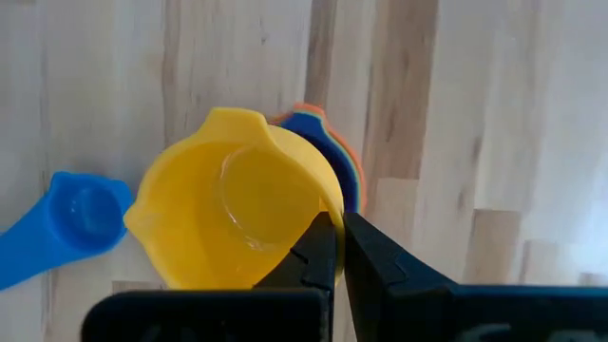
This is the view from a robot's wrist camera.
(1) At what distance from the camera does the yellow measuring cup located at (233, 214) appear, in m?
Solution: About 0.134 metres from the camera.
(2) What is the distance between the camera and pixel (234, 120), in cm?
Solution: 9.3 centimetres.
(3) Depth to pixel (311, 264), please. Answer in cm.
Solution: Looks like 6.7 centimetres.
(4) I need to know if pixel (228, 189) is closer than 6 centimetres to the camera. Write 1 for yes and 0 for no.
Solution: 0
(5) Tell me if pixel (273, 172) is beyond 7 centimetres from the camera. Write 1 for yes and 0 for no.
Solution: 1
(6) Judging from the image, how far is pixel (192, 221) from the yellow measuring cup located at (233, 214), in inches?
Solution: About 0.7 inches, straight-line.
